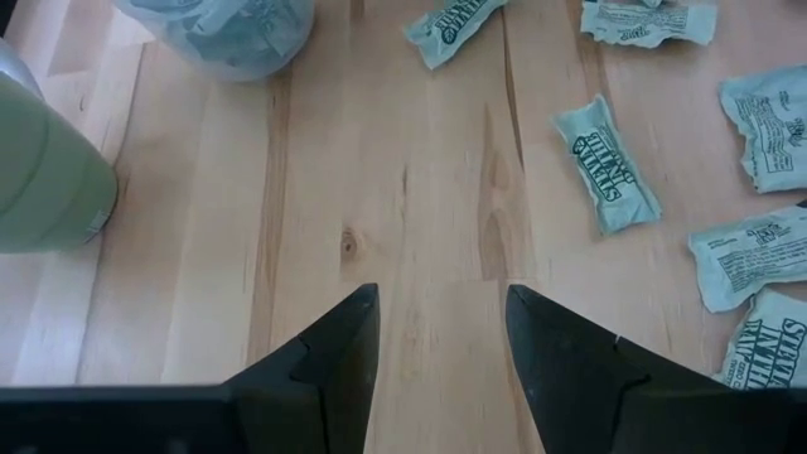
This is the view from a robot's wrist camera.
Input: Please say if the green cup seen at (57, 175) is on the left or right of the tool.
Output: Left.
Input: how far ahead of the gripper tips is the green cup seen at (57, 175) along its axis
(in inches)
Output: About 3.5 in.
